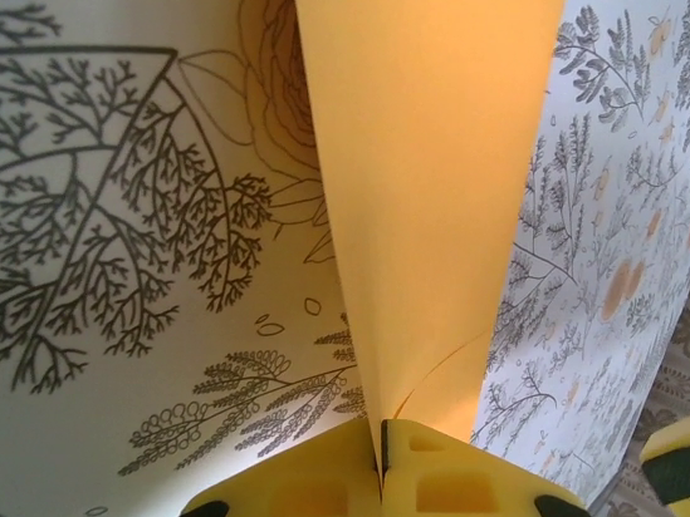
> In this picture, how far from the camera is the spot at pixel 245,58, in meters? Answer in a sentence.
Looking through the camera, the spot at pixel 245,58 is about 0.072 meters away.
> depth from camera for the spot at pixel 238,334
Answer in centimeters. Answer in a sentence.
Relative to the camera, the spot at pixel 238,334 sits at a depth of 8.8 centimeters.
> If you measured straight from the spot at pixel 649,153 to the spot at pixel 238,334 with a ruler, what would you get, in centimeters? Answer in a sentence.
The straight-line distance between the spot at pixel 649,153 and the spot at pixel 238,334 is 24.1 centimeters.
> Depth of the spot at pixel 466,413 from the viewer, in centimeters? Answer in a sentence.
The spot at pixel 466,413 is at a depth of 15.4 centimeters.
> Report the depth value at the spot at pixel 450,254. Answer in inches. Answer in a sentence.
The distance between the lens and the spot at pixel 450,254 is 4.6 inches.
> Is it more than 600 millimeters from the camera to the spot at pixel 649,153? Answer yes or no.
No
